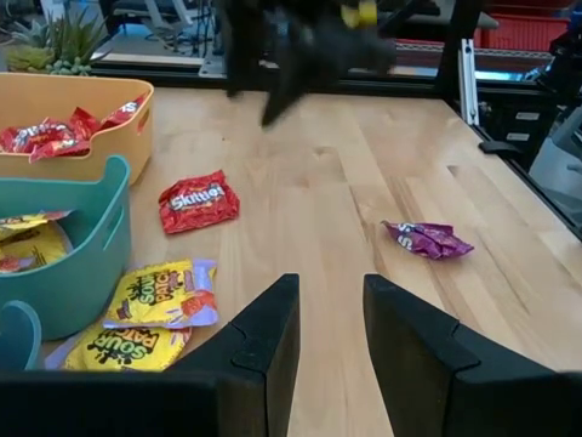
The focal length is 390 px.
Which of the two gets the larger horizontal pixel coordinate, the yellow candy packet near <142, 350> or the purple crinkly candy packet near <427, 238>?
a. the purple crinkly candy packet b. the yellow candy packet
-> a
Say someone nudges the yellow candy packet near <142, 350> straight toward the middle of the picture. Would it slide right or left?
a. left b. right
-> b
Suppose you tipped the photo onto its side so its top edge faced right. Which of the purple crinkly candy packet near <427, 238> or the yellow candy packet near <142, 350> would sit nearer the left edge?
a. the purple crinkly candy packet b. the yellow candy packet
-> b
